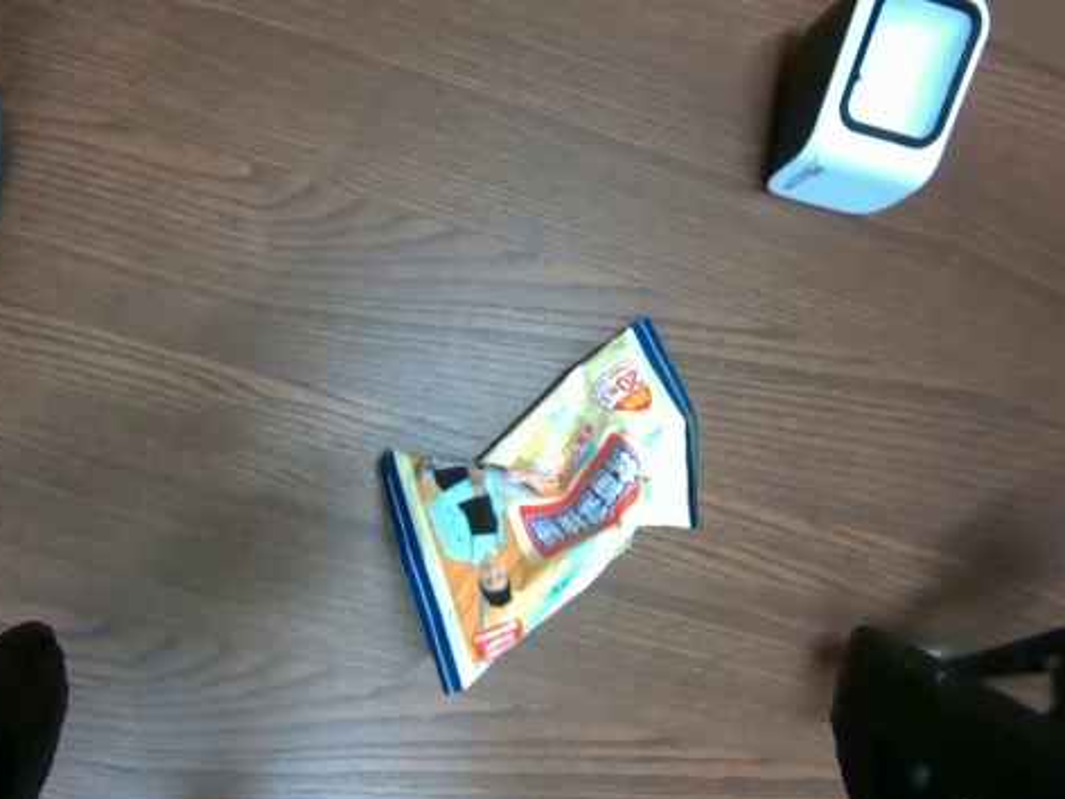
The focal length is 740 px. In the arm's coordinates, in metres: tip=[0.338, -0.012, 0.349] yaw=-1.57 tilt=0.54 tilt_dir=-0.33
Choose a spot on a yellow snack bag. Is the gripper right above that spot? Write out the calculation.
Yellow snack bag: at (517, 520)
Where the gripper would land: (321, 493)
Offset right in the image ≈ 0.108 m
Offset up in the image ≈ -0.012 m
Image right, in the arm's axes = (cos(yaw), sin(yaw)) = (cos(-1.57), sin(-1.57)) = (0.001, -1.000)
Image up, in the arm's axes = (-sin(yaw), cos(yaw)) = (1.000, 0.001)
Move = offset right × image right + offset up × image up = 0.108 × (0.001, -1.000) + (-0.012) × (1.000, 0.001) = (-0.012, -0.108) m
New position = tip + move = (0.338, -0.012) + (-0.012, -0.108) = (0.326, -0.120) m
Length of the move = √((-0.012)² + (-0.108)²) = 0.109 m
Lined up (within 0.02 m)? 0.109 ≥ 0.02, so no
